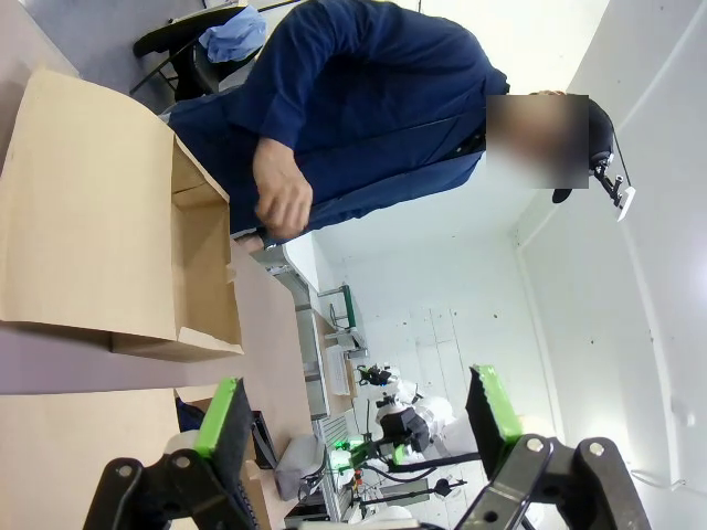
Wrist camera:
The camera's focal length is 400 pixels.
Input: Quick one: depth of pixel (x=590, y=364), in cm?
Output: ~255.9 centimeters
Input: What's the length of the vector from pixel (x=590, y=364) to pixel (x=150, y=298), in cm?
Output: ~303.5 centimeters
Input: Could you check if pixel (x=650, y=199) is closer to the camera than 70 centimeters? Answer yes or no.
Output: no
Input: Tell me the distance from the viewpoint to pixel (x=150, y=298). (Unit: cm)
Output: ~32.3 centimeters
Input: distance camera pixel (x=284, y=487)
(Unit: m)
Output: ~0.741 meters
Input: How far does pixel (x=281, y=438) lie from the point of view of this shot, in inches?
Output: ~32.4 inches
